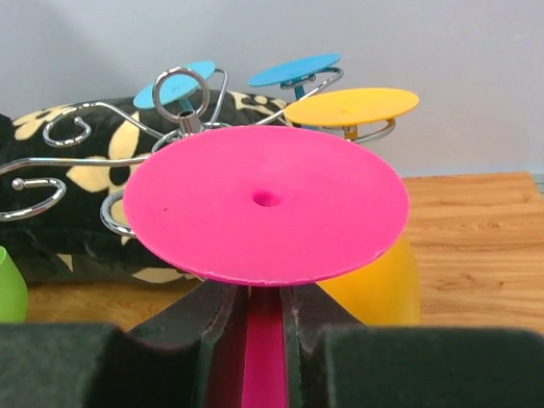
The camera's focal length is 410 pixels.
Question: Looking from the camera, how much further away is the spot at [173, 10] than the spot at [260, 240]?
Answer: Close to 60.8 centimetres.

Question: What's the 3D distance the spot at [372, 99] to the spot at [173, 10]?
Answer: It comes to 58.6 centimetres.

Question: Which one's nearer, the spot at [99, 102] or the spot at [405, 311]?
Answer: It's the spot at [405, 311].

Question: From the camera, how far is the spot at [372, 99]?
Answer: 23.7 centimetres from the camera.

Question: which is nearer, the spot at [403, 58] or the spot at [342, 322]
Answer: That's the spot at [342, 322].

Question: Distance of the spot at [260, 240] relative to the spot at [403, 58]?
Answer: roughly 66.0 centimetres

